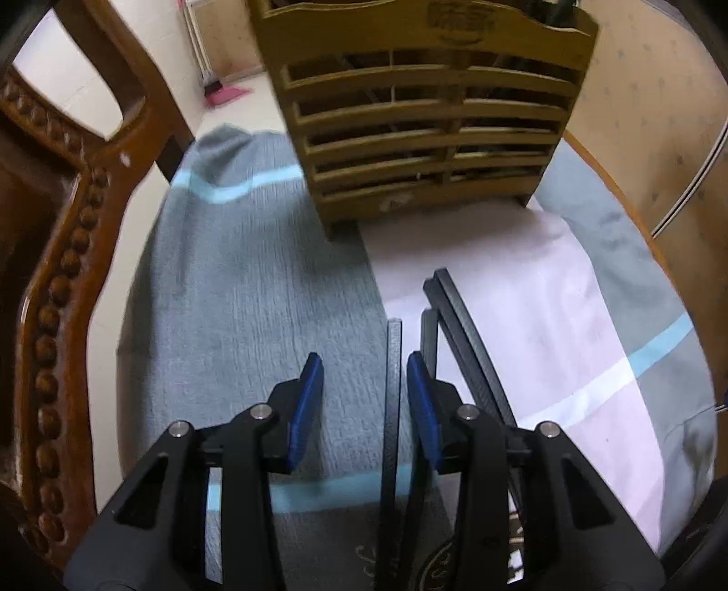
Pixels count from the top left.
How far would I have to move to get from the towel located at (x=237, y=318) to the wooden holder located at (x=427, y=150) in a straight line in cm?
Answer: Approximately 13.3 cm
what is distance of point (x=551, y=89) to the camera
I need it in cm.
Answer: Approximately 8.2 cm
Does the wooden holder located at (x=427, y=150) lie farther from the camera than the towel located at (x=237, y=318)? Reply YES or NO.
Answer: NO
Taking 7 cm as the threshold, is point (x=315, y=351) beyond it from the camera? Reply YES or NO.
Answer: YES
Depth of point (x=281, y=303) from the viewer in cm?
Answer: Approximately 14.7 cm
